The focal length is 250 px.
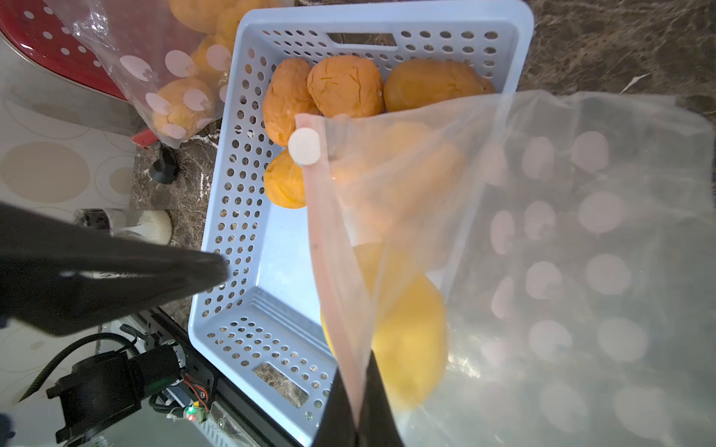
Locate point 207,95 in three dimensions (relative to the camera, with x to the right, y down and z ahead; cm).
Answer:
(-17.4, -13.8, 29.2)

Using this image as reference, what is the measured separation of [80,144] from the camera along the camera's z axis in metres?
0.48

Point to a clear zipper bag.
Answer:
(561, 239)

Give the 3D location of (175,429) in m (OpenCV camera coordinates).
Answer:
(-0.329, 0.352, 0.454)

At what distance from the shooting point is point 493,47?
166 millimetres

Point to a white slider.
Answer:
(304, 147)

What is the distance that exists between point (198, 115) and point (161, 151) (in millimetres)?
186

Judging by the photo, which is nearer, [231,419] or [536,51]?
[536,51]

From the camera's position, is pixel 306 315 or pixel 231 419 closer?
pixel 306 315

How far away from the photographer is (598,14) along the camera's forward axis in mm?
192

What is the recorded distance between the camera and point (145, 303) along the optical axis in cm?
10.3

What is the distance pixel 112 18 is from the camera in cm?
21.4

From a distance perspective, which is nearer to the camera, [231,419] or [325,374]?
[325,374]

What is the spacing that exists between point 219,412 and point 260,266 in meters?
0.24

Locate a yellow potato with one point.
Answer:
(411, 341)

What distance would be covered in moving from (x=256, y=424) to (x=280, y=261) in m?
0.23

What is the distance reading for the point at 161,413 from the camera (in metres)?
0.43

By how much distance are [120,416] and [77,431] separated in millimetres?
41

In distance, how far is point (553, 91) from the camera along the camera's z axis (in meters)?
0.20

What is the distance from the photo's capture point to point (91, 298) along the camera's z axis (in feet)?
0.34
